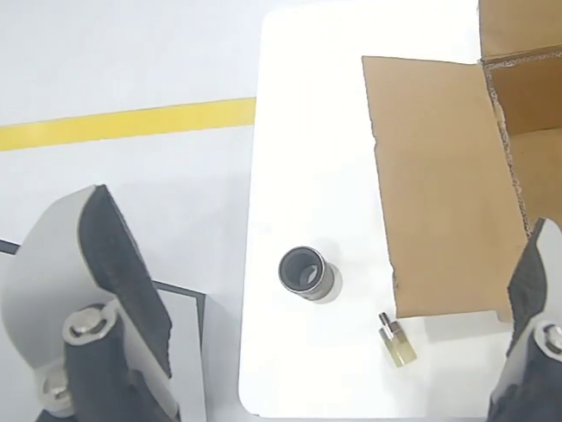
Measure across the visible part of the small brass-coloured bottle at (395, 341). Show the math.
Physical size ≈ 6.2 cm
Edge pixels: (382, 313), (407, 364)
Size in the image = √((407 - 382)² + (364 - 313)²) = 57 px
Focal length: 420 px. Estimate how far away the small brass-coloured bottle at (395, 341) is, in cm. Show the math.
Depth = focal length × physical size / size in the image = 420 × 6.2 / 57 = 45.7 cm
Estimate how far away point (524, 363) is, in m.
0.08
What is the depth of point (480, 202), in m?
0.34
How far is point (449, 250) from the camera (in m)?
0.32
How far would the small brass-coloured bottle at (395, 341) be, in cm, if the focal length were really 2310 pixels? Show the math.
Depth = focal length × physical size / size in the image = 2310 × 6.2 / 57 = 251.3 cm
